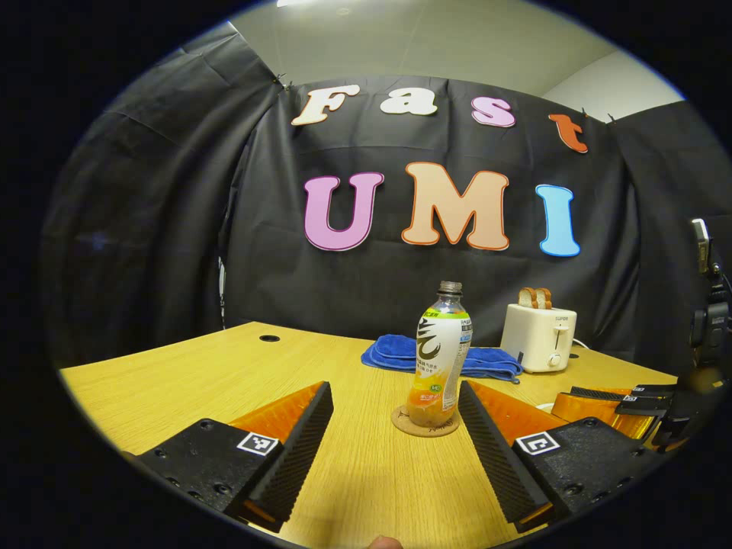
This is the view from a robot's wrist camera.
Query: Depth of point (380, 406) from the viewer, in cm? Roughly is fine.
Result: 29 cm
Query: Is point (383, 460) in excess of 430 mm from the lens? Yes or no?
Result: No
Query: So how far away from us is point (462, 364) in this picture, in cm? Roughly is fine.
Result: 23 cm
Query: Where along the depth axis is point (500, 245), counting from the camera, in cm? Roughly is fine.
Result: 66 cm
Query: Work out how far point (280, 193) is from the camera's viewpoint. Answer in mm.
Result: 790 mm
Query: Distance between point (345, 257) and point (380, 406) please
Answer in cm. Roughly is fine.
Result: 55 cm
